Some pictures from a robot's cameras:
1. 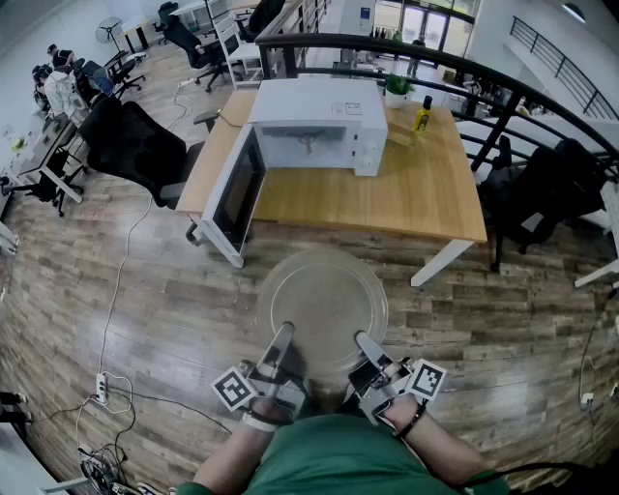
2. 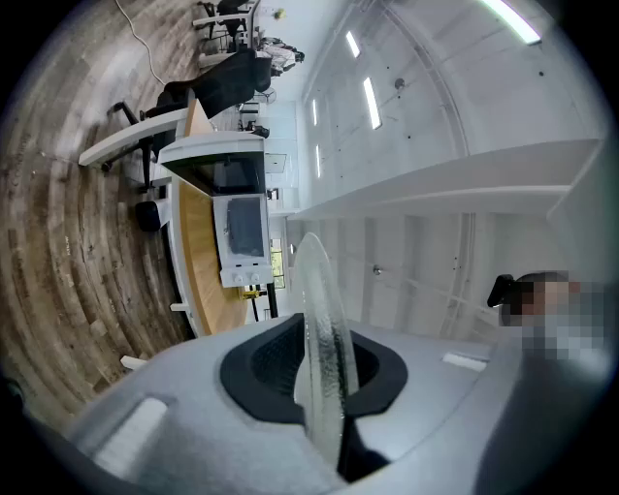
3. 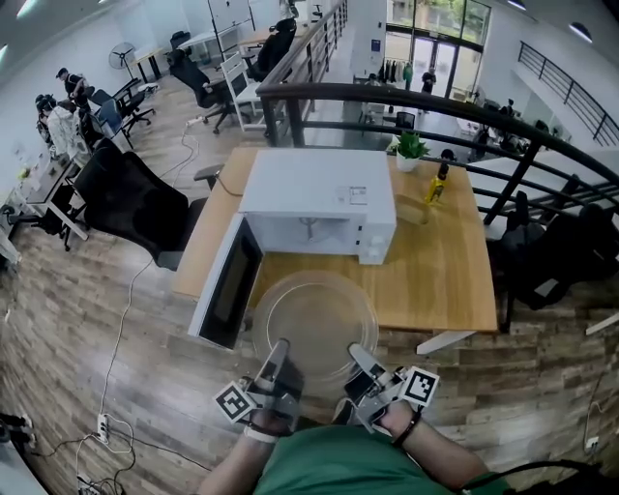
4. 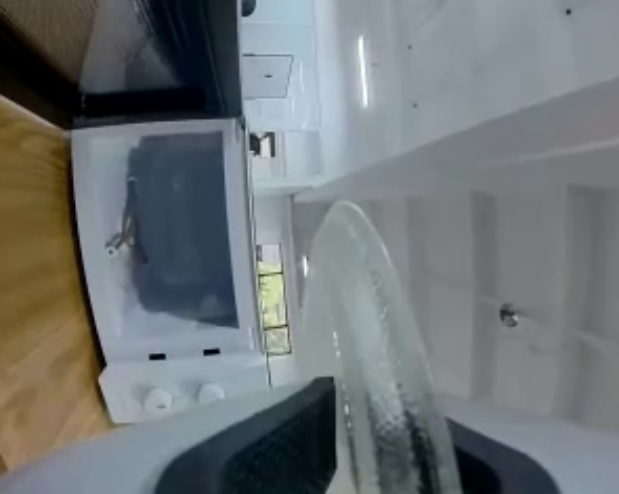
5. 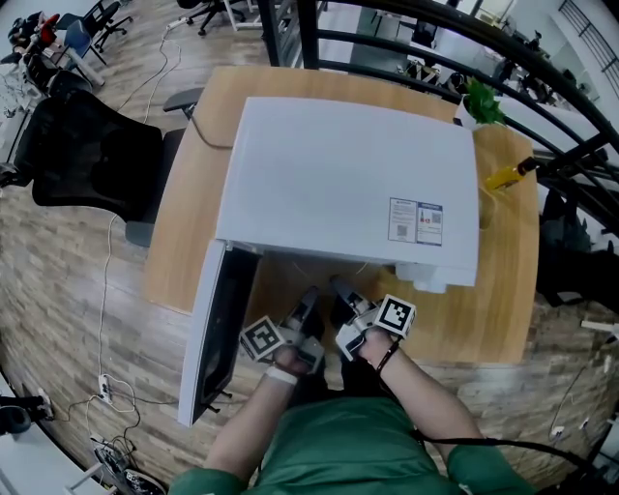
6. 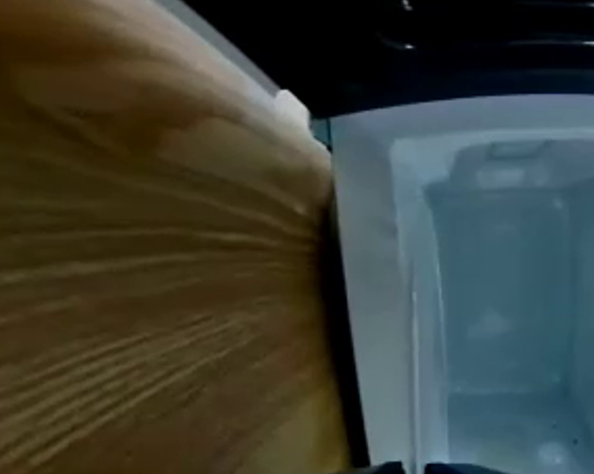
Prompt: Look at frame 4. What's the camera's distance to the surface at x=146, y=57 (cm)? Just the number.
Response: 23.5

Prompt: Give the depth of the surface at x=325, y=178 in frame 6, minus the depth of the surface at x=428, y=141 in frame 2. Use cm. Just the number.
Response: -145.1

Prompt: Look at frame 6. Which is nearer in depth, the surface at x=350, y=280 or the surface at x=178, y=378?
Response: surface at x=178, y=378

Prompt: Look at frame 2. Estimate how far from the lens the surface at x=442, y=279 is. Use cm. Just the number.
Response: 171.9

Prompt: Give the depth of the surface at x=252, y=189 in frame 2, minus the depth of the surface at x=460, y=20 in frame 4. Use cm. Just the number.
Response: -205.4

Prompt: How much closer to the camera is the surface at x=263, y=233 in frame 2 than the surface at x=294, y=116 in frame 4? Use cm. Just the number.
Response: 428.3

